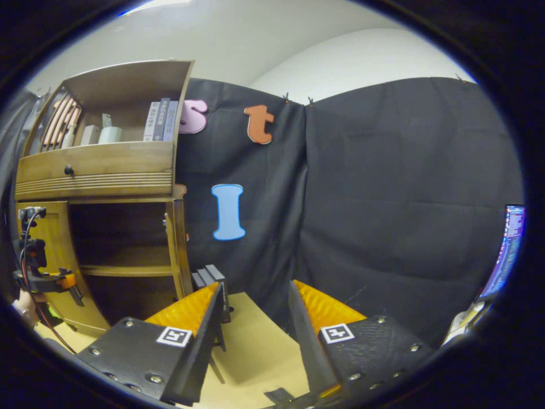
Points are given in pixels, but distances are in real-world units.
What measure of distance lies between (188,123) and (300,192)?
0.768 meters

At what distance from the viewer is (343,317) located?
84mm

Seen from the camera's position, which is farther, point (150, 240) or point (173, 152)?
point (150, 240)

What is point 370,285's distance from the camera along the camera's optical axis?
64.7 centimetres

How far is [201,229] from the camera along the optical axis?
2.531 feet

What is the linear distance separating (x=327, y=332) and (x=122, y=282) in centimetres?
89.0

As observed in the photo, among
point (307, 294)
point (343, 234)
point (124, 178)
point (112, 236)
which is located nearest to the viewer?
point (307, 294)

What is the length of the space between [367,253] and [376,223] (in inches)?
6.01

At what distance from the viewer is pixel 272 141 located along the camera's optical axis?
1043 millimetres

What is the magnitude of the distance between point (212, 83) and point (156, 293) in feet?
4.678

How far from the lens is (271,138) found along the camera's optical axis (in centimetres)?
103.9

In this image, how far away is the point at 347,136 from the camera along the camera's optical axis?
85.0 cm

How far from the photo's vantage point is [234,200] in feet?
2.816

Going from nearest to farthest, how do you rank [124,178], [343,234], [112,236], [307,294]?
[307,294], [124,178], [112,236], [343,234]

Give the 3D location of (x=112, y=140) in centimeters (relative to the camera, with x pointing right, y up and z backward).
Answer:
(-52.9, 25.6, -39.8)

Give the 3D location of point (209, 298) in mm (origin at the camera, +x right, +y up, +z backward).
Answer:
(-44, -77, -110)

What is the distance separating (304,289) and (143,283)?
818mm

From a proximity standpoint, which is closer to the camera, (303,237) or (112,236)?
(112,236)

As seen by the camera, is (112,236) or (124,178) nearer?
(124,178)

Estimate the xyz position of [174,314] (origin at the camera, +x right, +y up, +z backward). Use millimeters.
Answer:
(-58, -77, -80)

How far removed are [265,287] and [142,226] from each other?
72.7cm

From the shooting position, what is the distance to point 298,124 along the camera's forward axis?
1.108 m

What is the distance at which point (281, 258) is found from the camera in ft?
3.215
